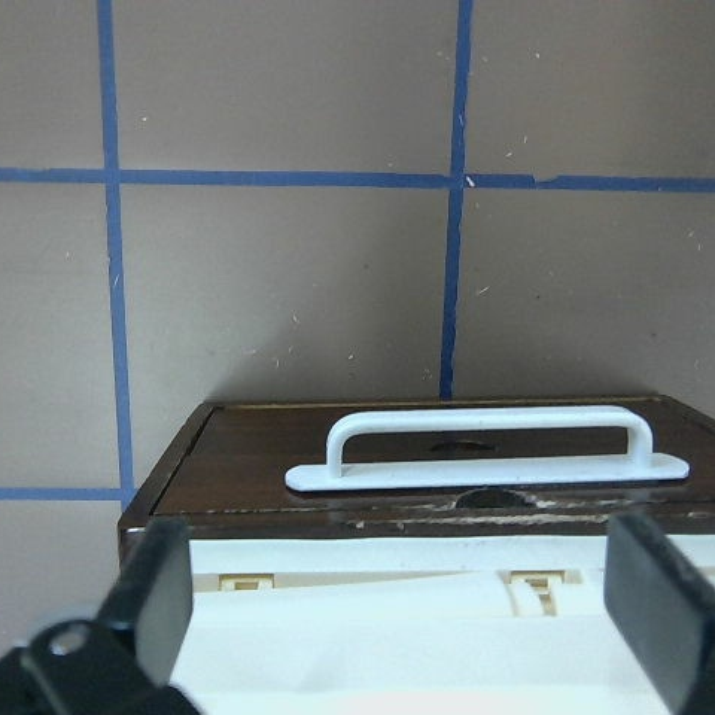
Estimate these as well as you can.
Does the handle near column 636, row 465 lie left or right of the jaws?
Right.
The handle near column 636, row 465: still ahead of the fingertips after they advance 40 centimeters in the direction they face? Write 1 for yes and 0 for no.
0
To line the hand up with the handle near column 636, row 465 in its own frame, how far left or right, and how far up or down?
Right: 13.1 centimeters / down: 5.7 centimeters.
